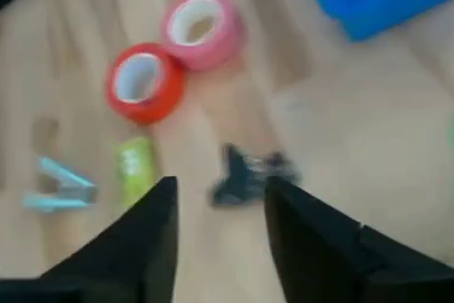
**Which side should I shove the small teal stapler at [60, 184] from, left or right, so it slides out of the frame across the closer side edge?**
right

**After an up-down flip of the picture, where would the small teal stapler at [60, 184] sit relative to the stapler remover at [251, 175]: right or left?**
left

